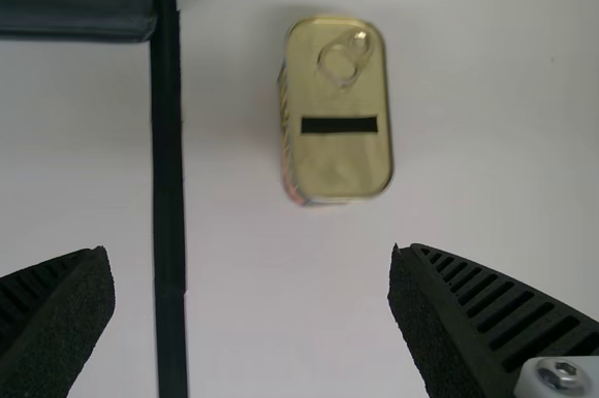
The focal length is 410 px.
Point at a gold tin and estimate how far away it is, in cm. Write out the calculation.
Position in the image: (337, 154)
Opposite edges: (330, 16), (339, 202)
Span in pixels = sqrt((339 - 330)^2 + (202 - 16)^2) = 186 px
Physical span ≈ 10.3 cm
Depth = focal length * physical span / span in pixels = 410 * 10.3 / 186 = 22.7 cm
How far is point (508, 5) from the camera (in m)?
0.282
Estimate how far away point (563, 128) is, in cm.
28.2
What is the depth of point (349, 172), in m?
0.219
